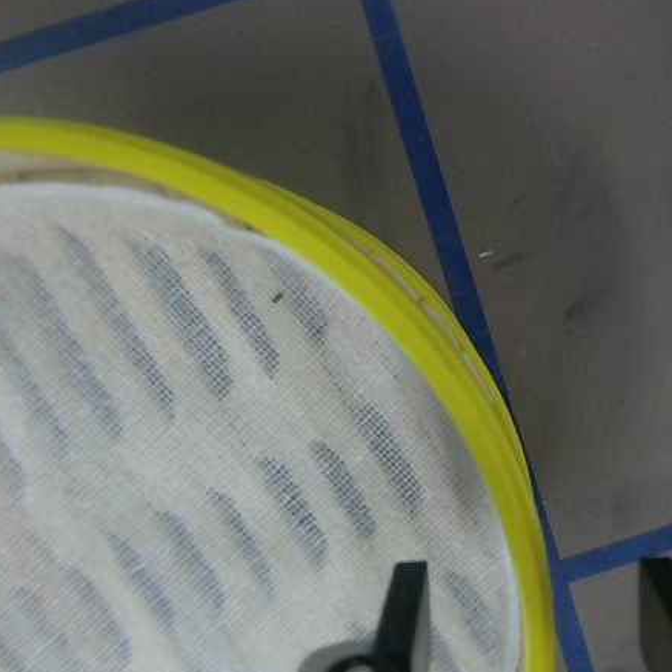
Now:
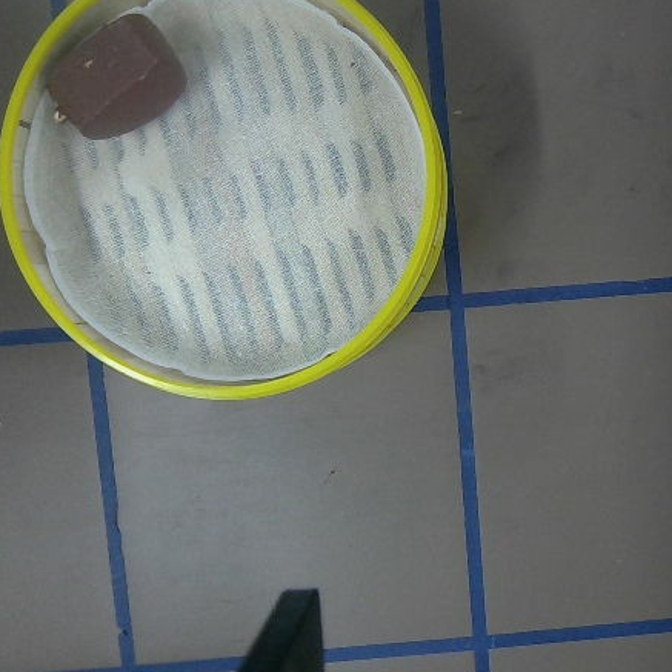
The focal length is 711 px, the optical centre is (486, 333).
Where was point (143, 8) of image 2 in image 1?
out of view
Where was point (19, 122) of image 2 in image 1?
out of view
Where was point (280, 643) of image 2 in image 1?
on the gripper
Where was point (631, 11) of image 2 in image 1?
out of view
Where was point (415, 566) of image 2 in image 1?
out of view
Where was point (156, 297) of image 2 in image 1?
out of view
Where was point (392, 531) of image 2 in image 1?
out of view
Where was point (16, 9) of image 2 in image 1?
out of view
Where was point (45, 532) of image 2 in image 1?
out of view
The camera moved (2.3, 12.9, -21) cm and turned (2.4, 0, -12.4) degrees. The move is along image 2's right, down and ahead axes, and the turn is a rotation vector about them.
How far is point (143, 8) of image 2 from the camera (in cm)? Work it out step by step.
In image 1: out of view, so can't triangulate
Depth ≈ 36.5 cm
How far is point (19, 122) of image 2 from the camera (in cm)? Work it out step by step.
In image 1: out of view, so can't triangulate
Depth ≈ 36.2 cm
